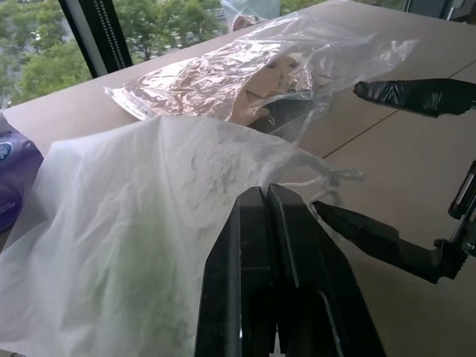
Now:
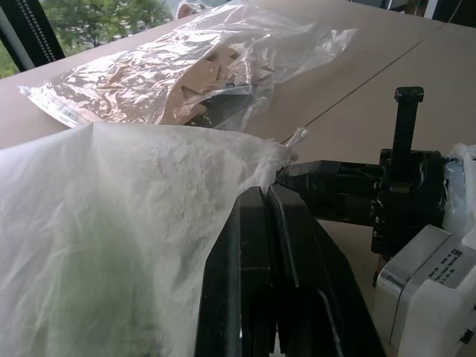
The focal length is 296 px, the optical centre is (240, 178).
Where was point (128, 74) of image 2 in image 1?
[197, 79]
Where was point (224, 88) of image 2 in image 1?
[285, 93]
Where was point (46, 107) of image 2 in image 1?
[126, 106]
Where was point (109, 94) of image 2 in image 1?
[181, 95]
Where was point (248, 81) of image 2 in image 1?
[309, 87]
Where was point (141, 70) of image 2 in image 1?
[209, 75]
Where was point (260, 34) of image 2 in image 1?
[320, 44]
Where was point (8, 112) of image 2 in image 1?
[93, 109]
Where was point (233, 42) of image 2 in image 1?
[292, 51]
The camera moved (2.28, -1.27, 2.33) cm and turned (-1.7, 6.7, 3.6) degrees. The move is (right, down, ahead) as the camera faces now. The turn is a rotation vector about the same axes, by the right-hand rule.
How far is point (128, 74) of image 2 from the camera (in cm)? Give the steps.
Match in image 1: (197, 79)
Lens distortion: small
Without the rotation = (197, 79) rotated by (1.7, -6.7, -3.6) degrees = (154, 71)
Parallax in x = 154 - 128 = 26 px
Pixels from centre = 154 - 240 = -86 px
Depth = (focal length * move right - pixels from centre * move ahead) / parallax = (296 * 2.28 - (-86) * 2.33) / 26 = (674.88 - (-200.38)) / 26 = 875.26 / 26 = 33.7 cm
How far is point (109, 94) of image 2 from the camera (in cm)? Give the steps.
Match in image 1: (181, 95)
Lens distortion: small
Without the rotation = (181, 95) rotated by (1.7, -6.7, -3.6) degrees = (138, 88)
Parallax in x = 138 - 109 = 29 px
Pixels from centre = 138 - 240 = -102 px
Depth = (focal length * move right - pixels from centre * move ahead) / parallax = (296 * 2.28 - (-102) * 2.33) / 29 = (674.88 - (-237.66)) / 29 = 912.54 / 29 = 31.5 cm
